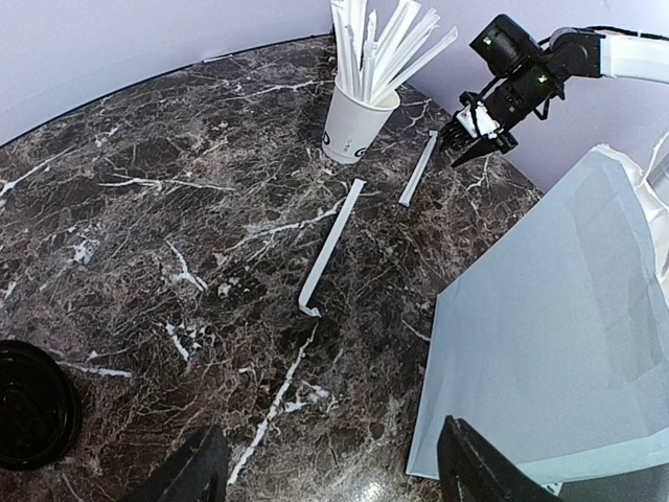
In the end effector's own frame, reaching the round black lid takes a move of 199 mm to the left, 80 mm down and 55 mm forward.
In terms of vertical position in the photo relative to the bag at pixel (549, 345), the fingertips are further down.
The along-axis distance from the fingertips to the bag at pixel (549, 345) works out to 96 mm.
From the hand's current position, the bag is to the right.
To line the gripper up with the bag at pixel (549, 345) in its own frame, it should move 145 mm to the right and 50 mm down.
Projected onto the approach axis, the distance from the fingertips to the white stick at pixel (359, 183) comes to 402 mm.
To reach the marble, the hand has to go left.
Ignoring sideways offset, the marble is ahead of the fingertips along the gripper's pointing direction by 297 mm.
